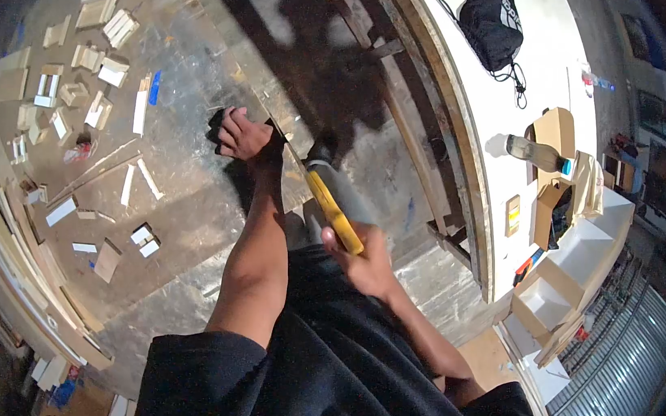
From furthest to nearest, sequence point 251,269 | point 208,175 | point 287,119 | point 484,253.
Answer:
1. point 287,119
2. point 484,253
3. point 208,175
4. point 251,269

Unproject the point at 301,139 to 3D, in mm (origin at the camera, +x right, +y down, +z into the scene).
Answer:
(-155, -338, 1204)

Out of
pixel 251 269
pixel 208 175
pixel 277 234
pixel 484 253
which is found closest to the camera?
pixel 251 269

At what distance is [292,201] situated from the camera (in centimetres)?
55.1

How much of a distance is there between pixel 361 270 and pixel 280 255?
10.8cm

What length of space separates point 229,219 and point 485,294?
45.32 inches

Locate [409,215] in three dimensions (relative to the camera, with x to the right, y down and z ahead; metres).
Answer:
(0.480, 0.041, 1.522)

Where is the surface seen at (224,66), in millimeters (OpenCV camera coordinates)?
(-209, -285, 408)

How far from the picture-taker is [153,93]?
1.248 feet

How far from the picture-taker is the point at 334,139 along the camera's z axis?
1241 millimetres

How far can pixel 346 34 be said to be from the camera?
40.49 inches

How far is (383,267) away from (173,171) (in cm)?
46.2

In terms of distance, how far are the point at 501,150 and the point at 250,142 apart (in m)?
0.727

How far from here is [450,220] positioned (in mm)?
1600

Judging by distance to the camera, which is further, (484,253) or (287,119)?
(287,119)

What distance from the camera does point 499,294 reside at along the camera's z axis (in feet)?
3.252

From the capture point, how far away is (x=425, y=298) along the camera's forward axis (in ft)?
5.831

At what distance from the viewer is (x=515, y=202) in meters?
0.736

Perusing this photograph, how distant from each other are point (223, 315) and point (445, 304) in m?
2.132

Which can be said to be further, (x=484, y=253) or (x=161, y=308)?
(x=161, y=308)

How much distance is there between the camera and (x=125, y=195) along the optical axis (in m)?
0.434

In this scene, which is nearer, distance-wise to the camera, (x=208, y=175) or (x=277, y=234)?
(x=277, y=234)

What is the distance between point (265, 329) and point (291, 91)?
43.93 inches
